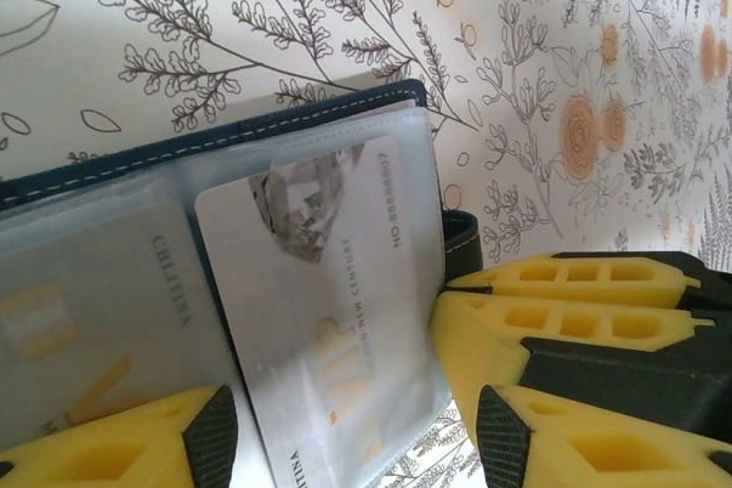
| the sleeved card at [321, 342] z-depth | 11 centimeters |
